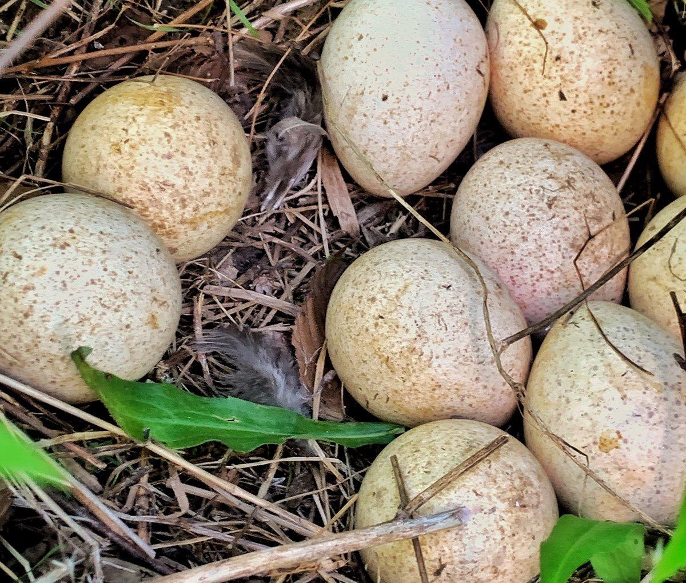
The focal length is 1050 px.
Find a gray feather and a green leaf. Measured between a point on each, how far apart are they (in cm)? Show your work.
Gray feather: pixel (257, 367), depth ≈ 28.7 cm
Green leaf: pixel (214, 415), depth ≈ 26.4 cm
Gap across the image ≈ 1.4 cm
Depth gap = 28.7 - 26.4 = 2.3 cm
Total distance = √(gap across the image² + depth gap²) = √(1.4² + 2.3²) = 2.7 cm
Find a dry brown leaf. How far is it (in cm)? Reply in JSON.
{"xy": [315, 338], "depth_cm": 29.9}
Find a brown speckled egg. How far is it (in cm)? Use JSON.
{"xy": [423, 336], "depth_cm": 26.2}
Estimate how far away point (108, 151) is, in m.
0.27
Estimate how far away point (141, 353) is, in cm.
26.3
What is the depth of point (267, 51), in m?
0.31
